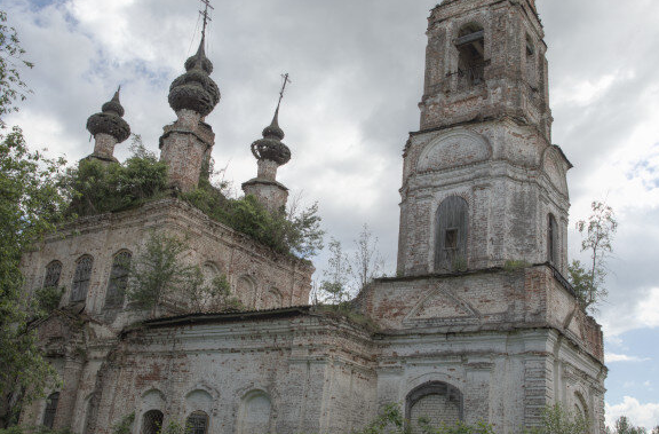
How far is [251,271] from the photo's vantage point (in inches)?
927

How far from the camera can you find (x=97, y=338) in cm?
1901

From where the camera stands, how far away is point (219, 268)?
2246 cm

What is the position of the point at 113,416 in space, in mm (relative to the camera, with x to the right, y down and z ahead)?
(-5744, 5313, 17450)

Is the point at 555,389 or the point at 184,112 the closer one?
the point at 555,389

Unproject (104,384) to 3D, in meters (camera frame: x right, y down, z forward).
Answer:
(-6.14, 4.58, 17.95)

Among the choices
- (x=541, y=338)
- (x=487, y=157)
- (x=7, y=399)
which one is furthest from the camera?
(x=7, y=399)

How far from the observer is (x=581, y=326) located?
16379 mm

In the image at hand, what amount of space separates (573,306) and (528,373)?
3.21 meters

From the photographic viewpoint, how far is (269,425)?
14929 millimetres

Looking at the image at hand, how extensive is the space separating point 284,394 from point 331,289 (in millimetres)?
5421

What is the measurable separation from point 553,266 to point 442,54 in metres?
7.52

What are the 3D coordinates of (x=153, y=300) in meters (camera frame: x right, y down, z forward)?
(-5.22, 2.50, 19.64)

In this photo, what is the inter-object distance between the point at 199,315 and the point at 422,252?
19.6 feet

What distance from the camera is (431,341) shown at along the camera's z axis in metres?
14.9

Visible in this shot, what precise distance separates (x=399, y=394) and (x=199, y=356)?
5.26 m

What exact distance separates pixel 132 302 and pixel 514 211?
1158cm

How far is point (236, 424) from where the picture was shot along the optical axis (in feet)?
50.6

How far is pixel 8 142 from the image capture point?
10524mm

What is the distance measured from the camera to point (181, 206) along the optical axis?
2111 cm

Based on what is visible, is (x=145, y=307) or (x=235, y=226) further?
(x=235, y=226)

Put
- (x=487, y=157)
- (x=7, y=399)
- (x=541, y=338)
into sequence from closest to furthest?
(x=541, y=338), (x=487, y=157), (x=7, y=399)
